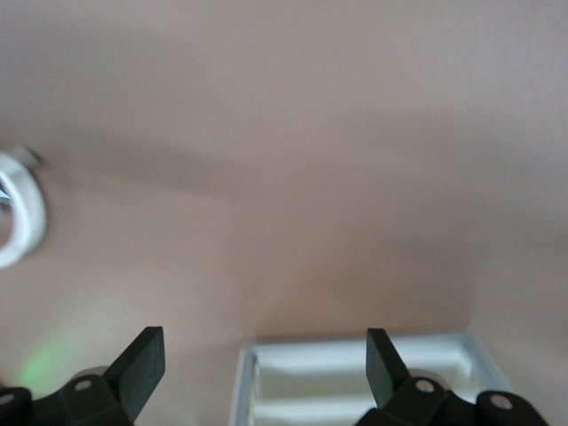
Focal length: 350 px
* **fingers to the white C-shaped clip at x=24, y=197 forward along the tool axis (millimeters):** 184
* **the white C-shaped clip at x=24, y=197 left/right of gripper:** left
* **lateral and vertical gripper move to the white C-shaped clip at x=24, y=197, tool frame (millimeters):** 253 left, then 66 up
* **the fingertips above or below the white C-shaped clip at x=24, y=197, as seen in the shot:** below
